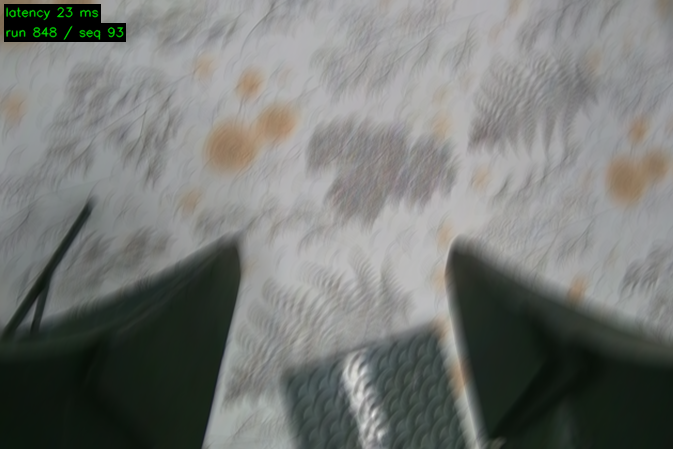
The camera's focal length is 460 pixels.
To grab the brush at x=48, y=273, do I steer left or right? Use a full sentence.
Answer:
To line up with the brush at x=48, y=273, the gripper must shift left.
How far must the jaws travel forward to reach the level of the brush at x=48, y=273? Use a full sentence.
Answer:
Counting only the direction the gripper points, the brush at x=48, y=273 is ahead of the jaw tips by 2.6 in.
